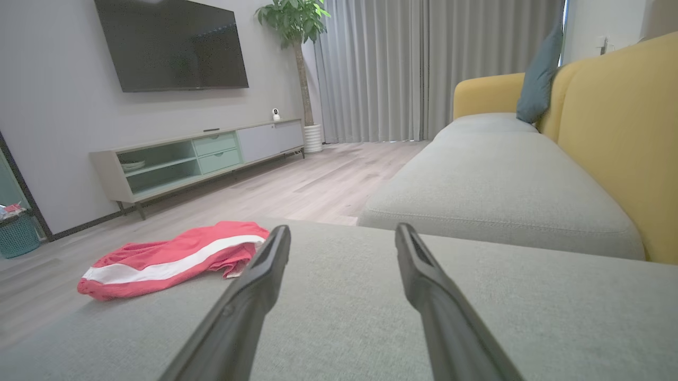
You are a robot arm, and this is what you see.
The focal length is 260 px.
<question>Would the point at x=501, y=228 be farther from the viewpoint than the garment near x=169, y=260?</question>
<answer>yes</answer>
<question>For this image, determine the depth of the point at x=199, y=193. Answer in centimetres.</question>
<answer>233.5 centimetres</answer>
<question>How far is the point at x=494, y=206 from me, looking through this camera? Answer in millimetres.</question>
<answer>541 millimetres</answer>
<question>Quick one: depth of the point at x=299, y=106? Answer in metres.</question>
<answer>3.675 metres</answer>
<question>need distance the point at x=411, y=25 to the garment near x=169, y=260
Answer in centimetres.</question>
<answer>385.0 centimetres</answer>
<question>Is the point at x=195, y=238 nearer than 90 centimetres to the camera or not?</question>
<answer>yes</answer>
